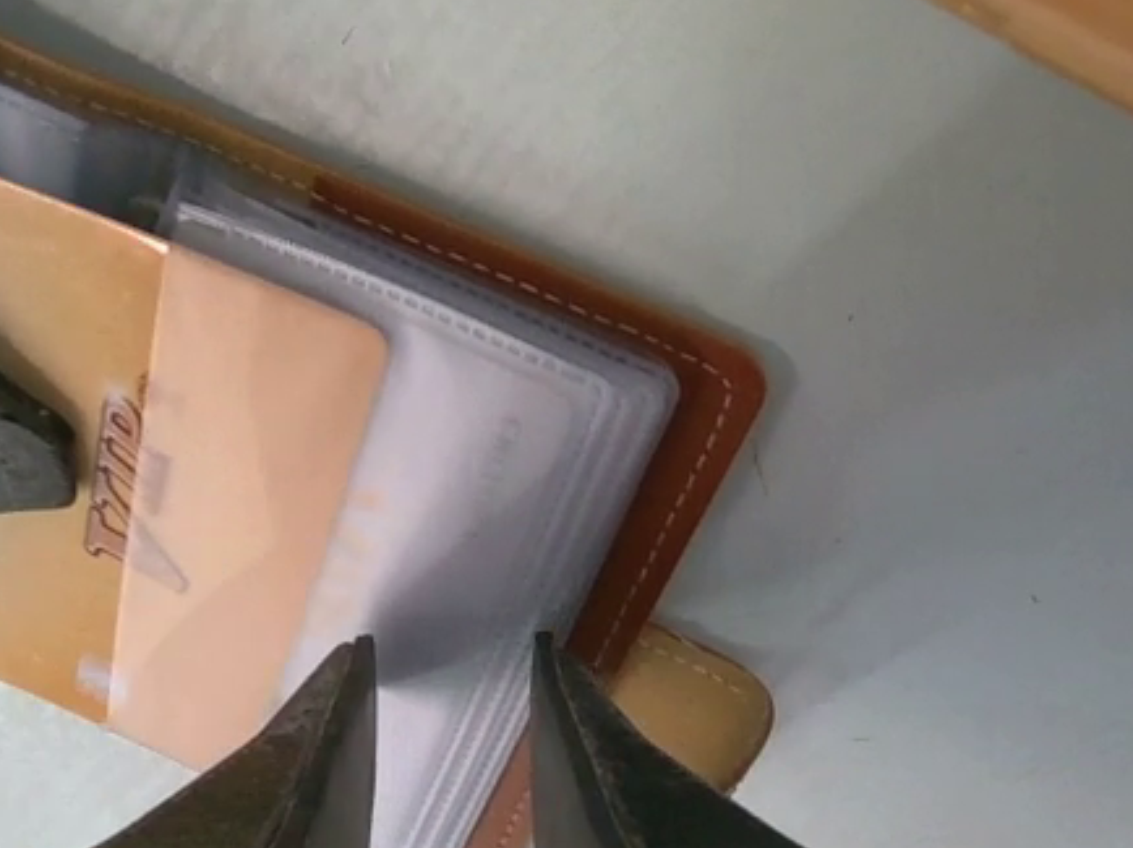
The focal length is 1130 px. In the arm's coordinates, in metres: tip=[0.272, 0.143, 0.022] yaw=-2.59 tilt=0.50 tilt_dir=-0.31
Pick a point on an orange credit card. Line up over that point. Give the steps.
Orange credit card: at (105, 470)
Where the gripper would land: (449, 665)
Offset right in the image ≈ -0.046 m
Offset up in the image ≈ 0.023 m
Image right, in the arm's axes = (cos(yaw), sin(yaw)) = (cos(-2.59), sin(-2.59)) = (-0.852, -0.524)
Image up, in the arm's axes = (-sin(yaw), cos(yaw)) = (0.524, -0.852)
Move = offset right × image right + offset up × image up = -0.046 × (-0.852, -0.524) + 0.023 × (0.524, -0.852) = (0.051, 0.005) m
New position = tip + move = (0.272, 0.143) + (0.051, 0.005) = (0.323, 0.148) m
Length of the move = √(0.051² + 0.005²) = 0.051 m
Already lined up (within 0.02 m)? 0.051 ≥ 0.02, so no
